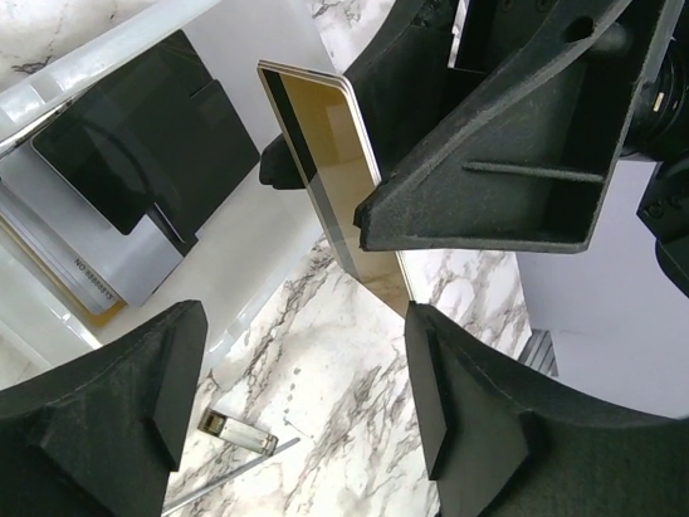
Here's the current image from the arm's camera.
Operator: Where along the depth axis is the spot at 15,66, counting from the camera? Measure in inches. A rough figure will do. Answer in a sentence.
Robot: I'd estimate 8 in.
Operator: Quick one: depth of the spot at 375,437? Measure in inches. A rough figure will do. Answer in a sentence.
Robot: It's 17 in away.
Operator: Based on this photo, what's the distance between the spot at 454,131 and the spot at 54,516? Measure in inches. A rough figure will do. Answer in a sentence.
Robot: I get 5 in.
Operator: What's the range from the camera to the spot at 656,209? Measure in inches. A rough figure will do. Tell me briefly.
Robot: Somewhere near 9 in.
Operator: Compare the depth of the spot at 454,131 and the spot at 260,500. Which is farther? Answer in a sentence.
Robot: That would be the spot at 260,500.
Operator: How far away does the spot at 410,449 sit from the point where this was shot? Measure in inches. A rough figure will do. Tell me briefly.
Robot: Close to 19 in.
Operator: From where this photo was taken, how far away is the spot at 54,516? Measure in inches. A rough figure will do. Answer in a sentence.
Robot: The spot at 54,516 sits about 3 in away.
